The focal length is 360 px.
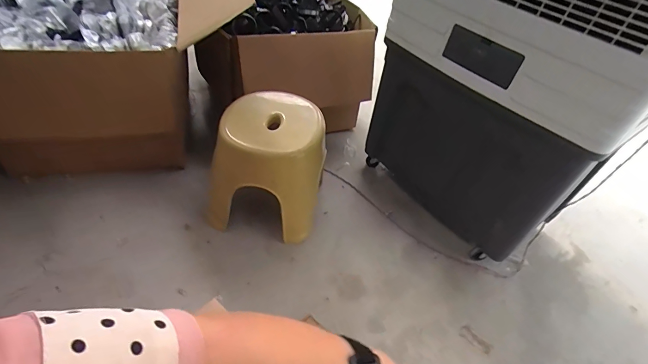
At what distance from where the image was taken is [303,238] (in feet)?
3.12

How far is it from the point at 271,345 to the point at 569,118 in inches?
26.62

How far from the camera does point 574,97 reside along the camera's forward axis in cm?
64.3

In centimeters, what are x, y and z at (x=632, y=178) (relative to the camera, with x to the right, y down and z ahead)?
(116.9, -1.1, 136.2)

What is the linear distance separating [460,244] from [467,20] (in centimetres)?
58.1

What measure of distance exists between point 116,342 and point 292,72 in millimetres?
1103

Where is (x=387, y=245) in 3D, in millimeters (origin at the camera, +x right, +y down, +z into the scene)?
(178, 178, 1007)

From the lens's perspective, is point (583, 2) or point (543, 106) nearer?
point (583, 2)

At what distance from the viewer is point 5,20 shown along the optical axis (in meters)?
0.82

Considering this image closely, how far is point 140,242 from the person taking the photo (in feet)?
3.18

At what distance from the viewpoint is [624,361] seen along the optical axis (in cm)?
83.8

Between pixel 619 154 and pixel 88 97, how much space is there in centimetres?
130.5

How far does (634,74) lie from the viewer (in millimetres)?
568

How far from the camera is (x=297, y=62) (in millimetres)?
1176

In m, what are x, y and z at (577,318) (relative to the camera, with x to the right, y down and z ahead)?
(0.641, 0.345, 0.909)

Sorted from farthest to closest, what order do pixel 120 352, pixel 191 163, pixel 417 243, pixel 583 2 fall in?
pixel 191 163
pixel 417 243
pixel 583 2
pixel 120 352

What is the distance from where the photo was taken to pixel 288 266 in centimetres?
91.3

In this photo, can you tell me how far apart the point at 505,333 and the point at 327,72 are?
36.78 inches

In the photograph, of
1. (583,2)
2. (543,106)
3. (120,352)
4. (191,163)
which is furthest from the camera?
(191,163)

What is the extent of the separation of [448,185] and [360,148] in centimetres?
35.1

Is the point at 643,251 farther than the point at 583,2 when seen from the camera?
Yes

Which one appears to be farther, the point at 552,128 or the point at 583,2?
the point at 552,128

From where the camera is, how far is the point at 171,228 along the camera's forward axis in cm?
100.0
